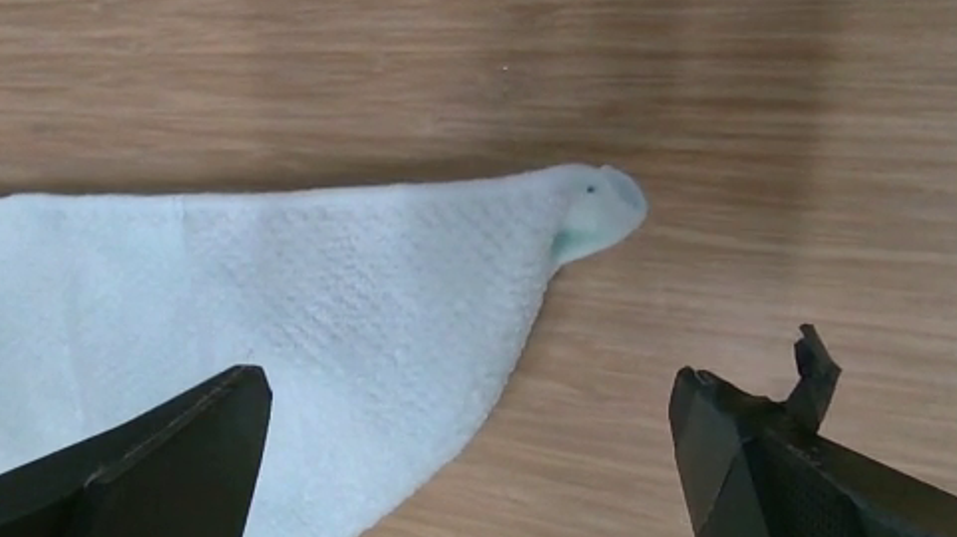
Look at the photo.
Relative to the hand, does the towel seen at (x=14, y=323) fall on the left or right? left
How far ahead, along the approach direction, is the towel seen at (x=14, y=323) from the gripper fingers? around 10.5cm
